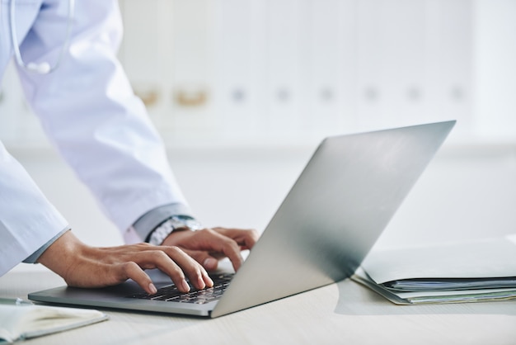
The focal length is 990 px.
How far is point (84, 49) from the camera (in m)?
1.204
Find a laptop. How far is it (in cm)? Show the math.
Location: (299, 226)
Edge pixels: (32, 299), (454, 124)
Span in pixels = sqrt((454 - 32)**2 + (299 - 124)**2) = 457 px
Physical span ~ 38.3 cm
Distance = focal length * physical span / span in pixels = 990 * 38.3 / 457 = 83.0 cm
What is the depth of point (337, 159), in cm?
77.5
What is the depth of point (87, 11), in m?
1.222
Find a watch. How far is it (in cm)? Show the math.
Location: (171, 228)
Edge pixels: (147, 238), (194, 219)
Span in pixels = sqrt((194 - 147)**2 + (238 - 219)**2) = 51 px
Physical span ~ 5.7 cm
Distance = focal length * physical span / span in pixels = 990 * 5.7 / 51 = 110.6 cm
